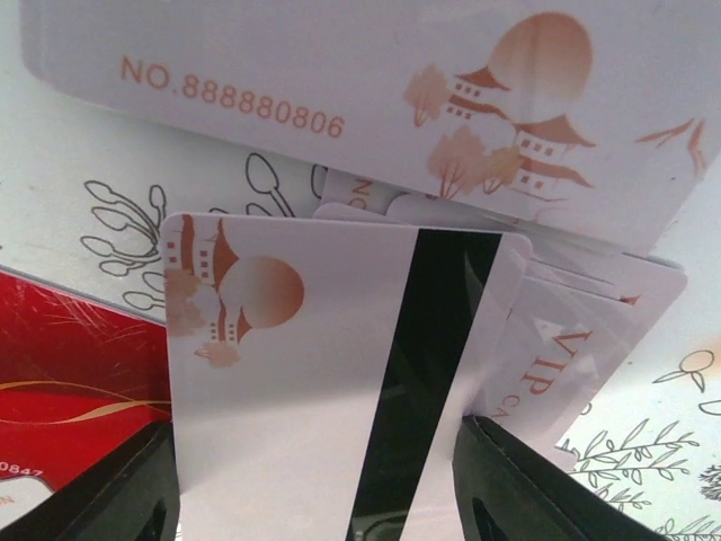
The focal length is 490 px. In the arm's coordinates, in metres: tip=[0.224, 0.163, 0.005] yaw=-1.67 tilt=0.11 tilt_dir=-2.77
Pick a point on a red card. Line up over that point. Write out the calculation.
Red card: pixel (18, 378)
Going straight down, the gripper lands at: (323, 446)
Offset right in the picture ≈ -0.055 m
Offset up in the picture ≈ 0.020 m
Picture right, in the arm's axes = (cos(yaw), sin(yaw)) = (cos(-1.67), sin(-1.67)) = (-0.099, -0.995)
Picture up, in the arm's axes = (-sin(yaw), cos(yaw)) = (0.995, -0.099)
Move = offset right * picture right + offset up * picture up = -0.055 * (-0.099, -0.995) + 0.020 * (0.995, -0.099) = (0.025, 0.053) m
Target = tip + move = (0.224, 0.163) + (0.025, 0.053) = (0.249, 0.216) m
Length of the move = sqrt(0.025^2 + 0.053^2) = 0.059 m
Lined up before the move (within 0.02 m)? 0.059 >= 0.02, so no
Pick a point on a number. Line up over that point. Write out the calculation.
Number: pixel (190, 83)
Going straight down, the gripper lands at: (323, 446)
Offset right in the picture ≈ -0.015 m
Offset up in the picture ≈ 0.069 m
Picture right, in the arm's axes = (cos(yaw), sin(yaw)) = (cos(-1.67), sin(-1.67)) = (-0.099, -0.995)
Picture up, in the arm's axes = (-sin(yaw), cos(yaw)) = (0.995, -0.099)
Move = offset right * picture right + offset up * picture up = -0.015 * (-0.099, -0.995) + 0.069 * (0.995, -0.099) = (0.070, 0.008) m
Target = tip + move = (0.224, 0.163) + (0.070, 0.008) = (0.294, 0.171) m
Length of the move = sqrt(0.070^2 + 0.008^2) = 0.070 m
Lined up before the move (within 0.02 m)? 0.070 >= 0.02, so no
